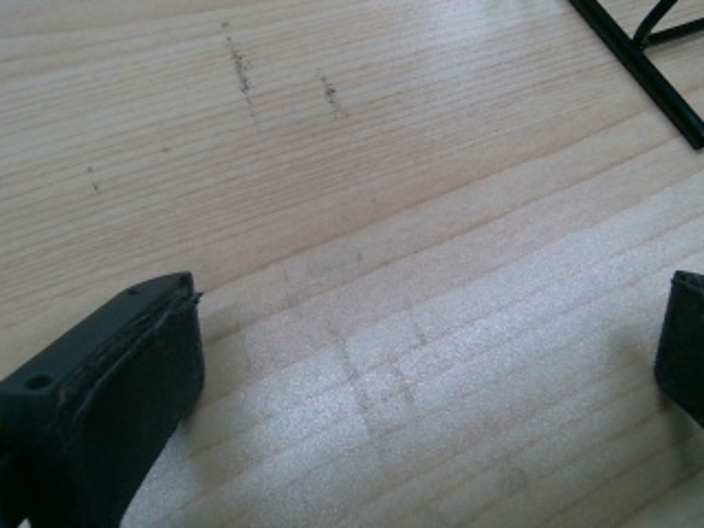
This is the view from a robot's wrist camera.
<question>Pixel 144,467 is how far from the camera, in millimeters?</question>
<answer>approximately 73 mm</answer>
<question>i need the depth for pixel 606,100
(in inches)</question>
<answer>approximately 4.9 in</answer>
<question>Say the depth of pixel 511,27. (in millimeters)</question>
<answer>approximately 138 mm</answer>
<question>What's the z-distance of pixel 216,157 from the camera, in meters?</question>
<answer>approximately 0.125 m</answer>
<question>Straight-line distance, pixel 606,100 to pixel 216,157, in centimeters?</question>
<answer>approximately 10.5 cm</answer>
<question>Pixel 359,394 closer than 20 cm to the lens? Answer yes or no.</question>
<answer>yes</answer>
